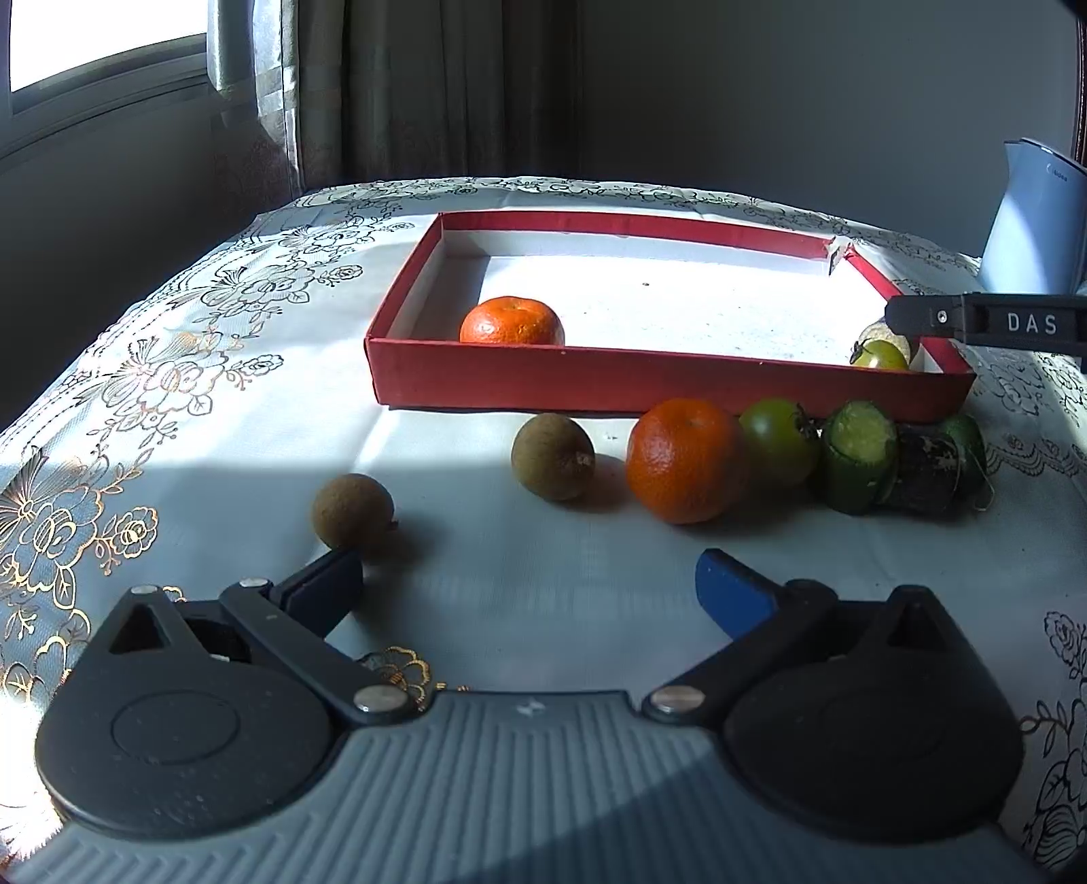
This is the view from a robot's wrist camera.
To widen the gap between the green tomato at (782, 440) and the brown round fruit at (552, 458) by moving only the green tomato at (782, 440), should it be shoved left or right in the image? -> Right.
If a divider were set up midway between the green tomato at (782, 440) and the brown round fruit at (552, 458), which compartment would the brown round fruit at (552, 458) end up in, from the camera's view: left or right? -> Left.
